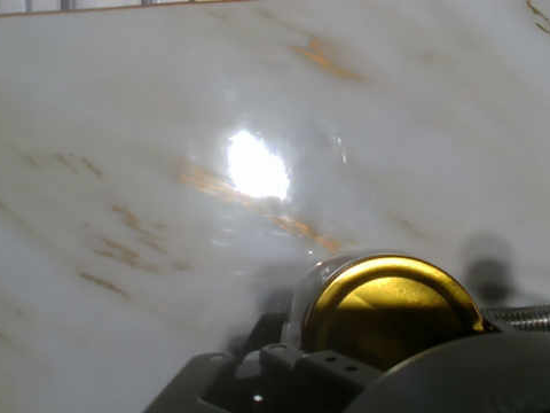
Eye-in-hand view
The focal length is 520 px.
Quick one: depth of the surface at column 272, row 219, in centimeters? 29.0 centimeters
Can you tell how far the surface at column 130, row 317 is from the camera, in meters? 0.287 meters
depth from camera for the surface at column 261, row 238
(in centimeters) 28.9 centimeters
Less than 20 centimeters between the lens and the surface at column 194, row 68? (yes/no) no
